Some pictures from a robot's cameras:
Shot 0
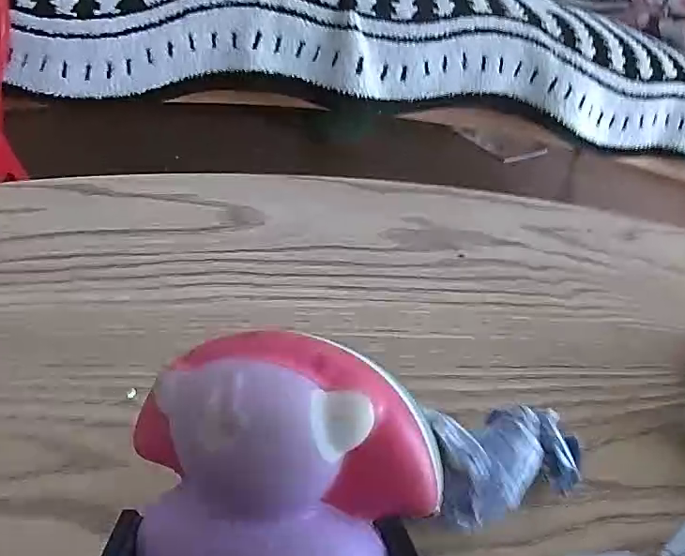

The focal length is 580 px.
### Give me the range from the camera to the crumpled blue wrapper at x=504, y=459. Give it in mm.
~154 millimeters

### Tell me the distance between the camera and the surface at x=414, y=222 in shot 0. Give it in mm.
~302 millimeters

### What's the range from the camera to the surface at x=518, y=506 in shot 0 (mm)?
~179 millimeters

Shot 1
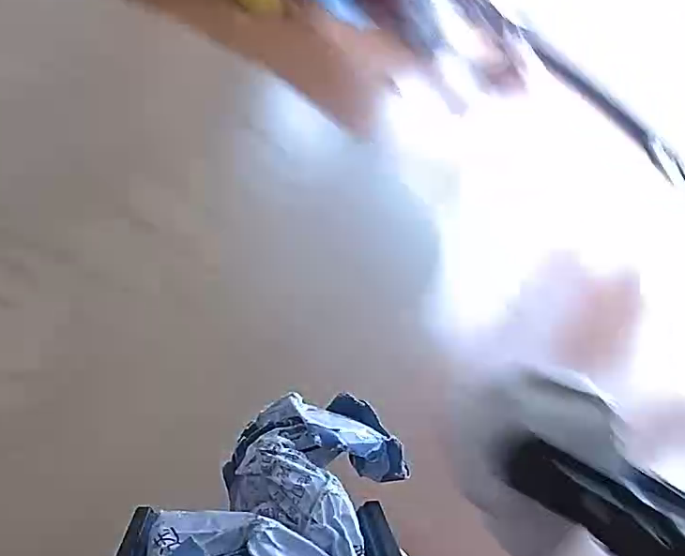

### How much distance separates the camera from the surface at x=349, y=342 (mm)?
~290 millimeters

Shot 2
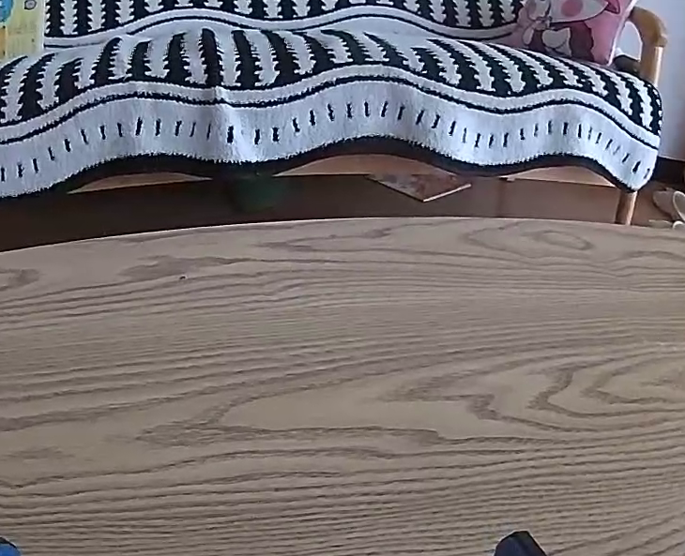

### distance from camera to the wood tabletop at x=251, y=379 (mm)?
~280 millimeters

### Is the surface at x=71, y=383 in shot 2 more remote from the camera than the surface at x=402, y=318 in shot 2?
no

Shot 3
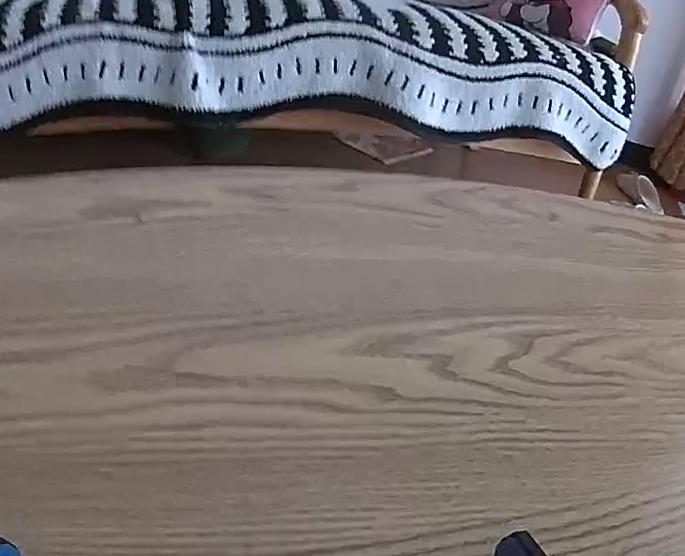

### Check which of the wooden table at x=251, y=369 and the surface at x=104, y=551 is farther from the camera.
the wooden table at x=251, y=369

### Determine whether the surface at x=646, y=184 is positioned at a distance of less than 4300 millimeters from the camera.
yes

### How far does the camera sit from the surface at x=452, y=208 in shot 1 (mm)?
~1315 millimeters

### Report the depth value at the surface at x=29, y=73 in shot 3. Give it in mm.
~766 millimeters

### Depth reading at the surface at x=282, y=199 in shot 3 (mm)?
~380 millimeters

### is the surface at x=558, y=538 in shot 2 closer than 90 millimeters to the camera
no

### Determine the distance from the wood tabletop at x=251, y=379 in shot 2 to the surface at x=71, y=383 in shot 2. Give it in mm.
~92 millimeters

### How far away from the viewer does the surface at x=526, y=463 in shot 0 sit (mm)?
~156 millimeters

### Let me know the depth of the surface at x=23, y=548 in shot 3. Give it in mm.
~159 millimeters

